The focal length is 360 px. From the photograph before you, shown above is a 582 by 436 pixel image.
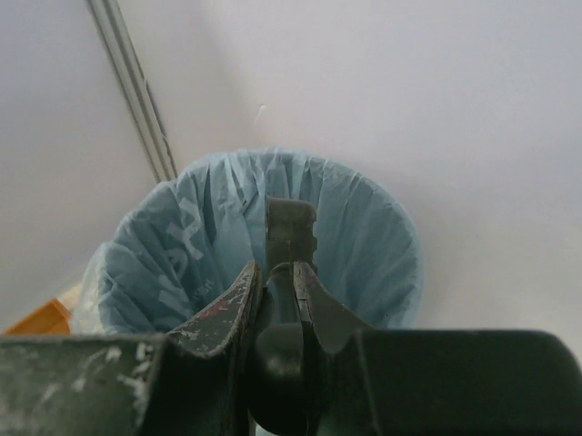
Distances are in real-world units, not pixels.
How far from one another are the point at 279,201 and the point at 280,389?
0.12 m

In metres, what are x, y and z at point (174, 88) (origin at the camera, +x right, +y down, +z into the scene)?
(-0.179, -0.203, 0.543)

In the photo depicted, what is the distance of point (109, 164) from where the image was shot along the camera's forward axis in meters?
0.62

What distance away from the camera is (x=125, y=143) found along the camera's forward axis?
623mm

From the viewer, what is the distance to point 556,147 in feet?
0.89

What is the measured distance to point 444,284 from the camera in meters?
0.44

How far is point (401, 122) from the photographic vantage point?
0.34 meters

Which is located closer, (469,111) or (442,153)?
(469,111)

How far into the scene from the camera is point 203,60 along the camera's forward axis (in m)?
0.47

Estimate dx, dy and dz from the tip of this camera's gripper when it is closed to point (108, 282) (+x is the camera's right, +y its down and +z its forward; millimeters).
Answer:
(-125, 23, 101)

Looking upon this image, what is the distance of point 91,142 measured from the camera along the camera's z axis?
0.58 meters

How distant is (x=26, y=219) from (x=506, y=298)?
0.67 meters

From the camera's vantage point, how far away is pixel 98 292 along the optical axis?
0.24 metres

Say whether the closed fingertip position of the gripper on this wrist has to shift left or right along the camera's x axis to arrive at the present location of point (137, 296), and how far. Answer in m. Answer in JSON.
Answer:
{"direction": "left", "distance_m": 0.112}

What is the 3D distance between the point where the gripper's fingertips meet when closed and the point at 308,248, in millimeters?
40

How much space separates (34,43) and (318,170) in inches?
16.67

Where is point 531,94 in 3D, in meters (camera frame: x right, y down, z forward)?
(0.178, -0.094, 0.261)

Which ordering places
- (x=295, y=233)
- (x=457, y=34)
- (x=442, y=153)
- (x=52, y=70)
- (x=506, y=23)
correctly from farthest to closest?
1. (x=52, y=70)
2. (x=442, y=153)
3. (x=457, y=34)
4. (x=506, y=23)
5. (x=295, y=233)

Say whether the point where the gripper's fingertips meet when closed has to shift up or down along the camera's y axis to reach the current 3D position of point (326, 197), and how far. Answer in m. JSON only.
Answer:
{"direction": "up", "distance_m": 0.043}

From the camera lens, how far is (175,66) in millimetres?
509

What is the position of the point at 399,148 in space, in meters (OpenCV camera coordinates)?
(0.111, -0.074, 0.364)

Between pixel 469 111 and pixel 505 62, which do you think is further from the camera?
pixel 469 111

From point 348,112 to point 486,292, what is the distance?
0.25 meters

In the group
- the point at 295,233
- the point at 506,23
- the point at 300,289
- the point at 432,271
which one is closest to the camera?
the point at 300,289

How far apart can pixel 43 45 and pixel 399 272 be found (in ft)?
1.75

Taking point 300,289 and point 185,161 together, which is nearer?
point 300,289

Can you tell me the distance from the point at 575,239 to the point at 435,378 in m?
0.35
